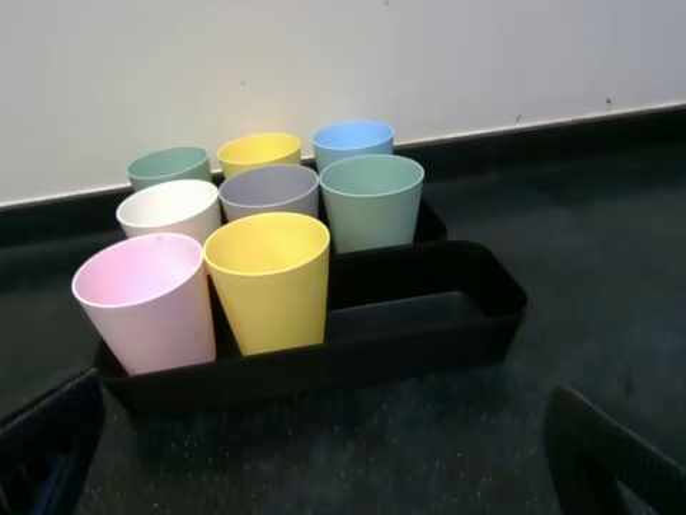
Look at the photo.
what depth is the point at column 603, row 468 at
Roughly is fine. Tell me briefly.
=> The range from the camera to the point at column 603, row 468 is 8 cm.
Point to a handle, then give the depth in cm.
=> I'd need a view that shows the handle, and this one doesn't.
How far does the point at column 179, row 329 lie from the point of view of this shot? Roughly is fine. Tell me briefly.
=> In camera coordinates, the point at column 179, row 329 has a depth of 26 cm.
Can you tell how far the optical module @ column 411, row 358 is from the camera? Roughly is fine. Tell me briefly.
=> This photo doesn't show any optical module.
